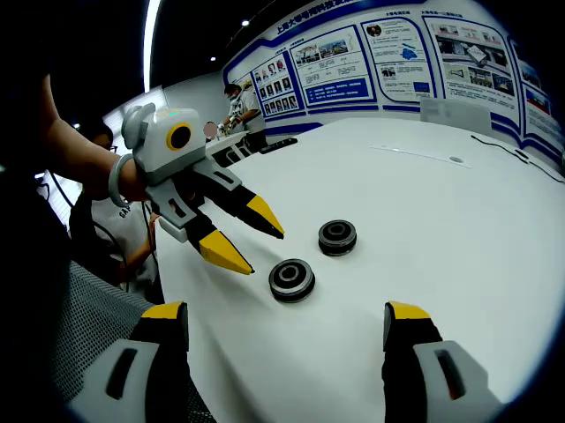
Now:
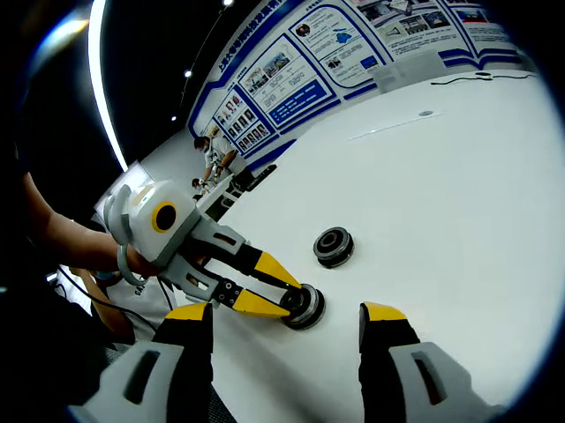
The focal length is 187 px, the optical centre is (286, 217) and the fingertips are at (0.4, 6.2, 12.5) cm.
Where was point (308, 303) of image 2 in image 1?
[301, 280]
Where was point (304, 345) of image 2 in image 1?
[284, 318]
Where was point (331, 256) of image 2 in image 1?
[333, 245]
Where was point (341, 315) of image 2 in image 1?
[329, 302]
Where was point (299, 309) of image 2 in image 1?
[291, 282]
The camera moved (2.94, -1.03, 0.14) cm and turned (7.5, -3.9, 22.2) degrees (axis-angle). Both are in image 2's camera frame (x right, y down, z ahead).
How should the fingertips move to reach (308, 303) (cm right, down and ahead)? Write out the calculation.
Match in image 1: (301, 280)
Lens distortion: small
With the camera's turn undone = (301, 280) rotated by (-7.5, 3.9, -22.2) degrees = (344, 295)
Disparity in x = 344 − 308 = 36 px
Pixels from centre = 344 − 286 = 58 px
Depth = (focal length × move right − pixels from centre × move ahead) ÷ disparity = (187 × 2.94 − 58 × 0.14) ÷ 36 = (549.78 − 8.12) ÷ 36 = 541.66 ÷ 36 = 15.0 cm
Right of the camera ≈ 2.0 cm
Down from the camera ≈ 7.5 cm
From the fingertips = (right, down, depth) − fingertips = (2.0, 7.5, 15.0) − (0.4, 6.2, 12.5) = (1.6, 1.3, 2.5) cm
Between the fingers? no
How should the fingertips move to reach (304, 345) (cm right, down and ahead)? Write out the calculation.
Match in image 1: (284, 318)
Lens distortion: large, but it has little effect on this depth
With the camera's turn undone = (284, 318) rotated by (-7.5, 3.9, -22.2) degrees = (344, 343)
Disparity in x = 344 − 304 = 40 px
Pixels from centre = 344 − 286 = 58 px
Depth = (focal length × move right − pixels from centre × move ahead) ÷ disparity = (187 × 2.94 − 58 × 0.14) ÷ 40 = (549.78 − 8.12) ÷ 40 = 541.66 ÷ 40 = 13.5 cm
Right of the camera ≈ 1.6 cm
Down from the camera ≈ 11.2 cm
From the fingertips = (right, down, depth) − fingertips = (1.6, 11.2, 13.5) − (0.4, 6.2, 12.5) = (1.2, 5.0, 1.0) cm
Between the fingers? no
